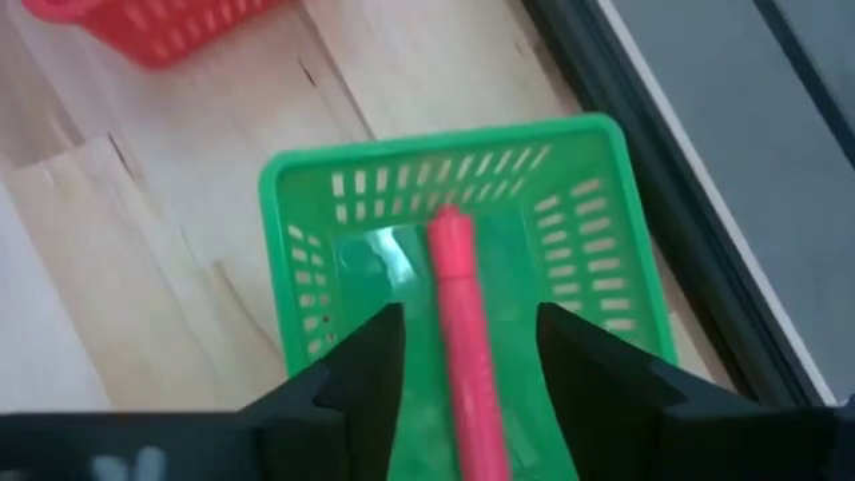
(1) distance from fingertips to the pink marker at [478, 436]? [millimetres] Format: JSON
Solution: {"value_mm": 73}
